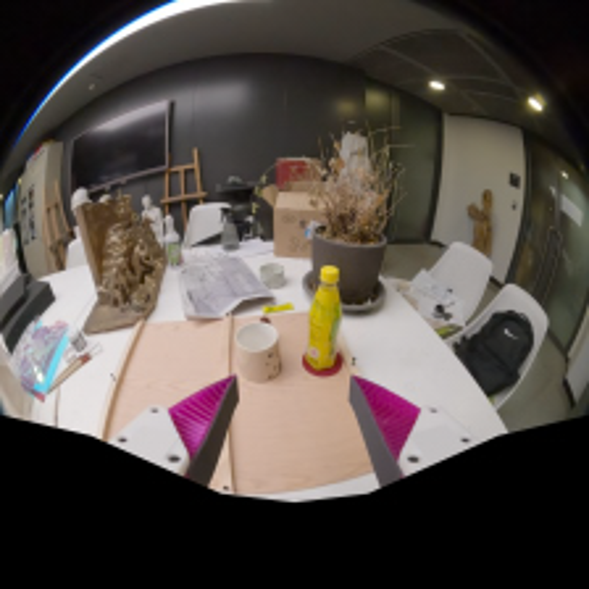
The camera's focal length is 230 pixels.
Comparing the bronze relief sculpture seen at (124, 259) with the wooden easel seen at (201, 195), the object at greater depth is the wooden easel.
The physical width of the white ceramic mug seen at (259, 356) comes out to 7.4 cm.
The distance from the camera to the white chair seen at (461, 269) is 115.1 cm.
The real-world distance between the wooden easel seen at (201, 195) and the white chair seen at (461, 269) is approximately 240.4 cm.
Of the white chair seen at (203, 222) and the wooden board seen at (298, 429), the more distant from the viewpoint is the white chair.
